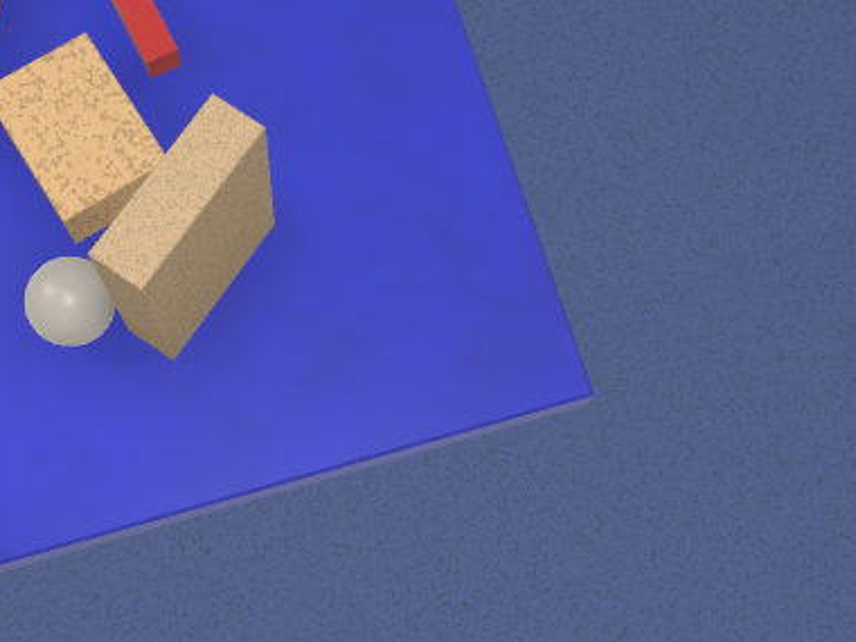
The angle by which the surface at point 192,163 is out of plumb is 90°.
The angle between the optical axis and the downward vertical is 16°.
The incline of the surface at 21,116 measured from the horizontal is 0°.
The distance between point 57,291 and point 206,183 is 123 millimeters.
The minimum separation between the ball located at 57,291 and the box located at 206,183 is 6 millimeters.
